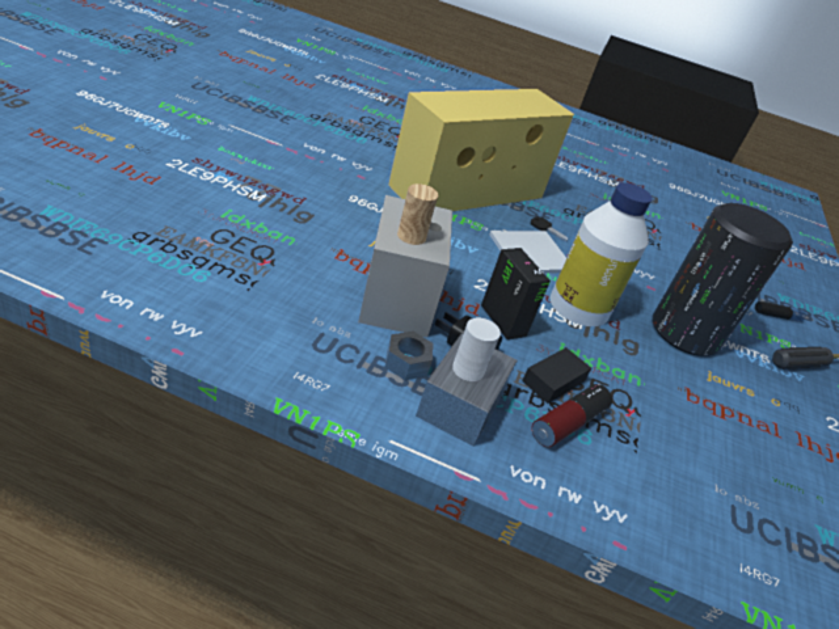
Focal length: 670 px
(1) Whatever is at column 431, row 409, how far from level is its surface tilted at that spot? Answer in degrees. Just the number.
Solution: 90
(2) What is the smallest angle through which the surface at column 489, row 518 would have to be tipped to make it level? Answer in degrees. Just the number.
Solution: 90
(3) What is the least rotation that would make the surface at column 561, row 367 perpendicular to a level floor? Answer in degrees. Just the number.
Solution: 90
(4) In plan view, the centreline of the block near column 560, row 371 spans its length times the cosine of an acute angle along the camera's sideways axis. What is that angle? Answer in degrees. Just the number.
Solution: 41
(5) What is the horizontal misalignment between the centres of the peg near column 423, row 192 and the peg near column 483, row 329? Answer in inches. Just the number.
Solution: 4.2
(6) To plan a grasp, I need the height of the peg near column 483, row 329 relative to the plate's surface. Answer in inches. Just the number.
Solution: 1.5
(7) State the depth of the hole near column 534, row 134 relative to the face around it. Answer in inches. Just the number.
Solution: 0.6
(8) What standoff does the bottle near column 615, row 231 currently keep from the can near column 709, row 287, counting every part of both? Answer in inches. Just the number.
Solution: 1.6
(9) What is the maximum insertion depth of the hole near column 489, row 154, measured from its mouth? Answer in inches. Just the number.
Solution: 0.2
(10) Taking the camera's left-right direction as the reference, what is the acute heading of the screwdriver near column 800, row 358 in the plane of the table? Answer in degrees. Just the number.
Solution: 16
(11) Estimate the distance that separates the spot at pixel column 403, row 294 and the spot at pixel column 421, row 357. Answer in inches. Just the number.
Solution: 2.0
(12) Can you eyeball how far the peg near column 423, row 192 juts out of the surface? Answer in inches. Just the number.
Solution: 1.5
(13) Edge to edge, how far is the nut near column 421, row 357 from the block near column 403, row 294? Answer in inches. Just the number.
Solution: 0.6
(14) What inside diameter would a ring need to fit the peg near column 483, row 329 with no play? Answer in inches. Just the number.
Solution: 0.9
